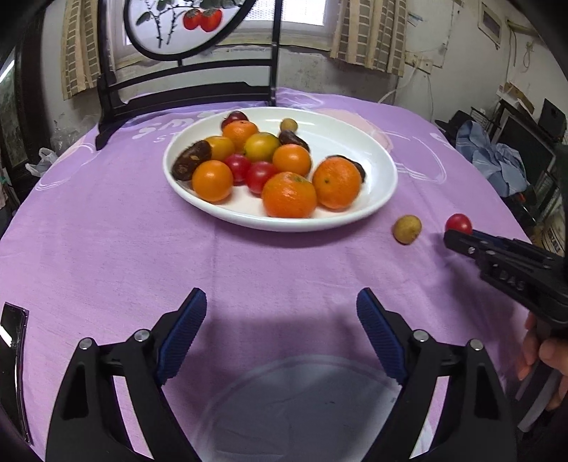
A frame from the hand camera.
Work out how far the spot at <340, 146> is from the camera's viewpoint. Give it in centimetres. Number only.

27.5

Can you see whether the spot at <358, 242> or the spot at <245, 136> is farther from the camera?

spot at <245, 136>

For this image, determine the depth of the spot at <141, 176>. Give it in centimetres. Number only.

22.1

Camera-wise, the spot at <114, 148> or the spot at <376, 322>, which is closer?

spot at <376, 322>

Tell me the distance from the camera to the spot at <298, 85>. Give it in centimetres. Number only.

84.6

